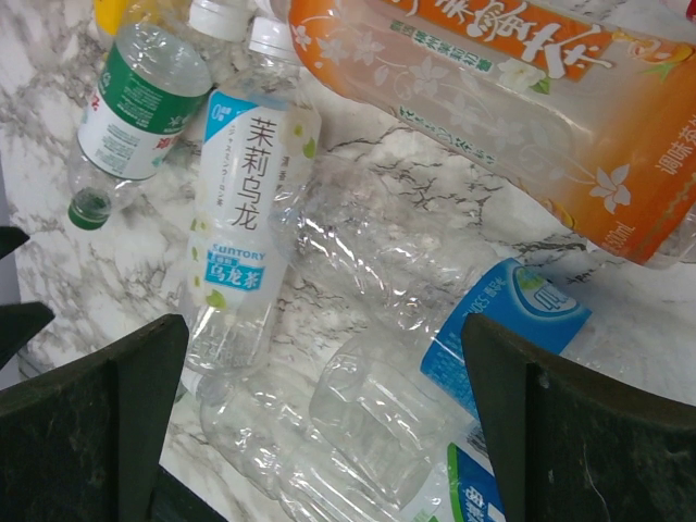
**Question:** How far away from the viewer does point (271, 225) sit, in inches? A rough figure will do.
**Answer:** Approx. 10 inches

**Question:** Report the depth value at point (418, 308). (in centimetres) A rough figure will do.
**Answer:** Approx. 26 centimetres

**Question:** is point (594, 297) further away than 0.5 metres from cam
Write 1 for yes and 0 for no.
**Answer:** 0

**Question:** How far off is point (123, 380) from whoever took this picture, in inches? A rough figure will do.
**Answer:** Approx. 4 inches

